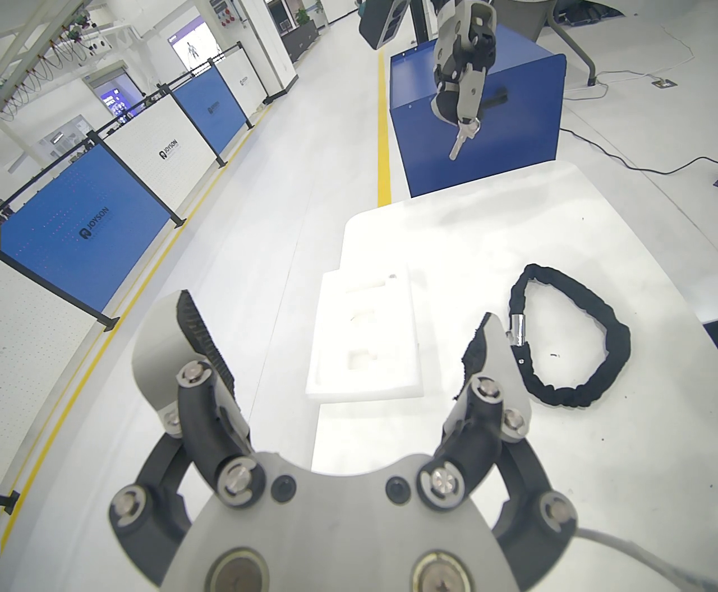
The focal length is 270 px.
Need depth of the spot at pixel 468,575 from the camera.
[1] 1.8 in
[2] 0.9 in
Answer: 1
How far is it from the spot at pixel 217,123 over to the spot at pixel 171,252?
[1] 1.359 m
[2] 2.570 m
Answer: 2
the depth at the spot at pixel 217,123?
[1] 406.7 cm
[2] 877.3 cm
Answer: 1
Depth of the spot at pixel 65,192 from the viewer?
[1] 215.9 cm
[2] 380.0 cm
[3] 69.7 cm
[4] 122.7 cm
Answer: 1
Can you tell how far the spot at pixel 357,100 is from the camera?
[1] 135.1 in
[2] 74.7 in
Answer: 1
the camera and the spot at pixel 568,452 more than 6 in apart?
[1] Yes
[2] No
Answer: 1
